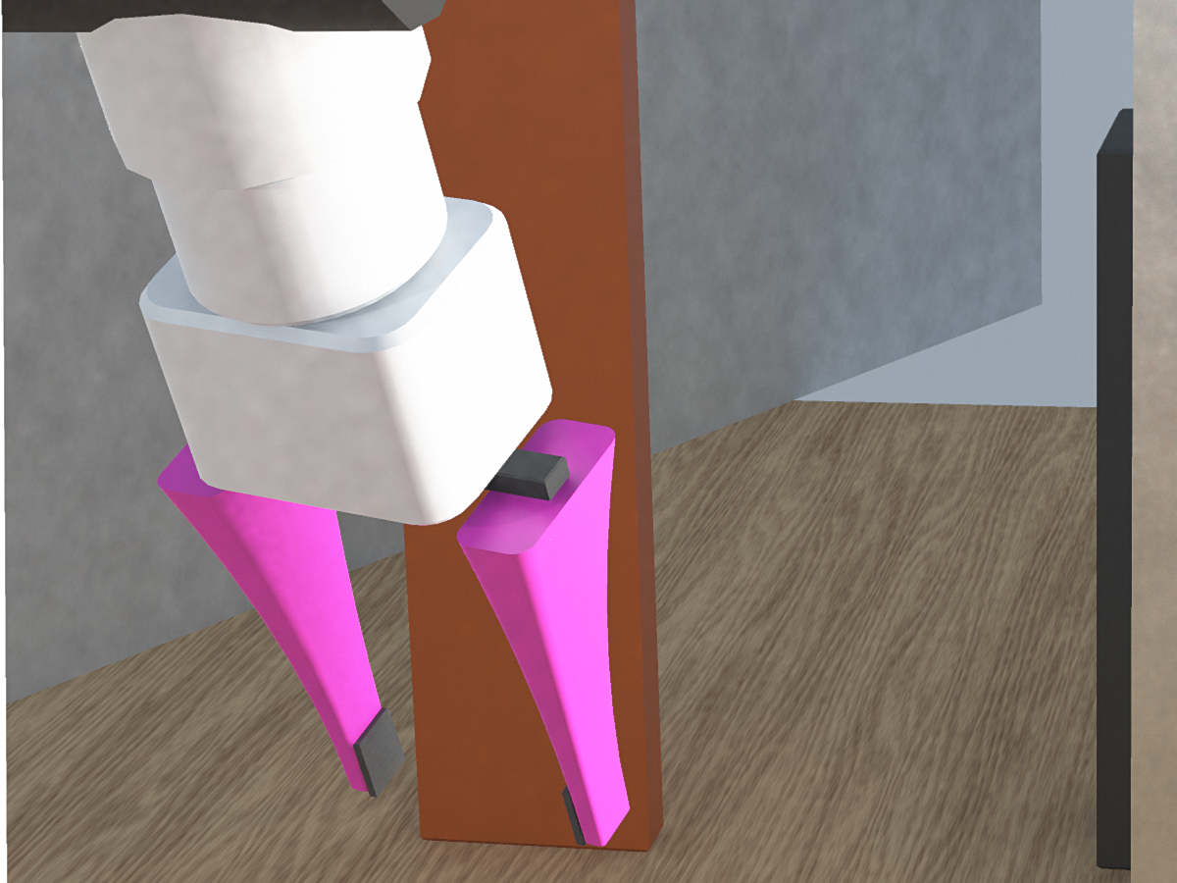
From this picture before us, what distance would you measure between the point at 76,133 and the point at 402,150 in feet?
9.991

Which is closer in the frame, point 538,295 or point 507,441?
point 507,441

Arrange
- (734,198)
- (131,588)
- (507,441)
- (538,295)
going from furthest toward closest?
(734,198) > (131,588) > (538,295) > (507,441)

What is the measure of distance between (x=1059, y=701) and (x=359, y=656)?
9.299 feet

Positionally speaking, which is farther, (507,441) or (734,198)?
(734,198)

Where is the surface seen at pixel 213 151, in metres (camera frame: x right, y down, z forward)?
(-0.076, -0.059, 0.703)

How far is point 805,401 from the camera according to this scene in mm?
4867

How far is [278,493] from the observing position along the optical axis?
30.44 inches

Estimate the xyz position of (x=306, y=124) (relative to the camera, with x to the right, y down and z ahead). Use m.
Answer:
(-0.057, -0.064, 0.701)

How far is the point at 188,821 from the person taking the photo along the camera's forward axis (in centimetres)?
338.8

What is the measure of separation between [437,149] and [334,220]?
241.8cm

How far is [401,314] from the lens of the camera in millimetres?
733

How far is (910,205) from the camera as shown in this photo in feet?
16.580

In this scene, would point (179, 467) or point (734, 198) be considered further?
point (734, 198)

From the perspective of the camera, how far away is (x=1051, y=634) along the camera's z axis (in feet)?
12.603

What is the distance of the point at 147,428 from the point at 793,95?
1.284 meters

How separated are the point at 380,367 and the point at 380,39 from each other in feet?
0.232

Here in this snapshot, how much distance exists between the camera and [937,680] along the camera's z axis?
3.707 meters

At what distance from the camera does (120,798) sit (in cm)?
345.8

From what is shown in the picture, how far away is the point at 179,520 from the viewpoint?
392.2 cm

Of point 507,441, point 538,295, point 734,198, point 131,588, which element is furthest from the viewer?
point 734,198

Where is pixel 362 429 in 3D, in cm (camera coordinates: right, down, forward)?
(-4.9, -0.3, 74.5)

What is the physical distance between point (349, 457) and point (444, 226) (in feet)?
0.178
